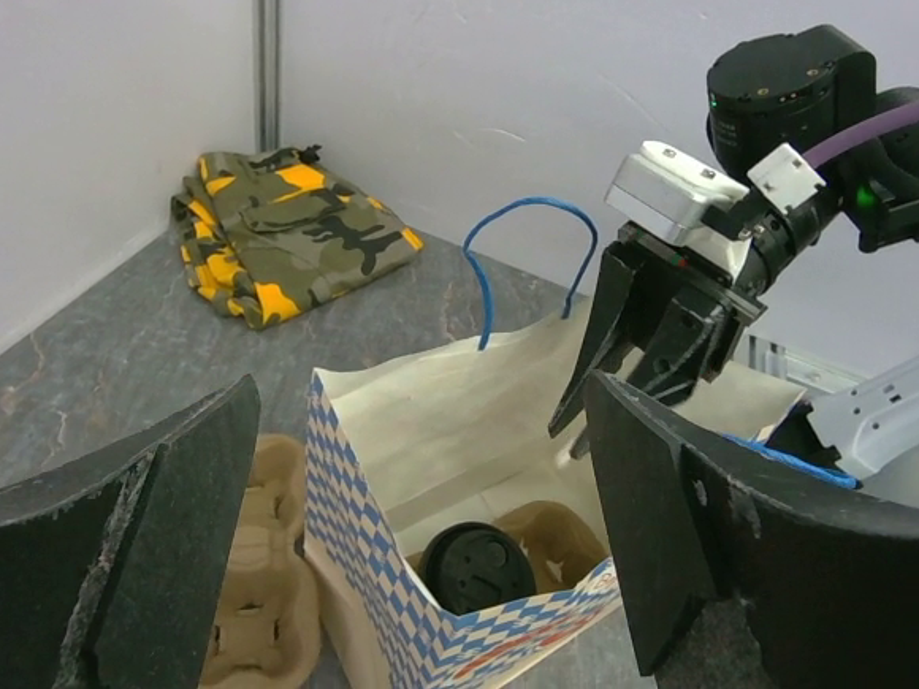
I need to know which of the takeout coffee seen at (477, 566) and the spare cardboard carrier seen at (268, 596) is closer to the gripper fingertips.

takeout coffee

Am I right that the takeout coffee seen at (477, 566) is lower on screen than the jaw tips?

yes

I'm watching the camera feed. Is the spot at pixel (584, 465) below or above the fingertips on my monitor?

below

